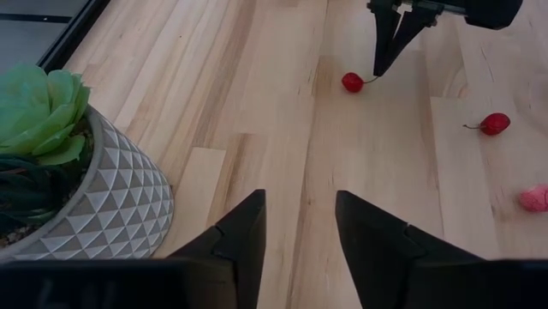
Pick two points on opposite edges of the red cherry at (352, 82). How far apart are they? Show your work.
True size ≈ 2.6 cm
Edge pixels: (344, 74), (359, 90)
Apparent size = √((359 - 344)² + (90 - 74)²) = 22 px
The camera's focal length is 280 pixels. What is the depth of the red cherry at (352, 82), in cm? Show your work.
Depth = focal length × true size / apparent size = 280 × 2.6 / 22 = 33.1 cm
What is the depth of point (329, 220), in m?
0.28
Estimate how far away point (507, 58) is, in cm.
35.4
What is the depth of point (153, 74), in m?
0.40
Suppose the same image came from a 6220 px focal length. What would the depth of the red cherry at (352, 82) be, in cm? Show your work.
Depth = focal length × true size / apparent size = 6220 × 2.6 / 22 = 735.1 cm
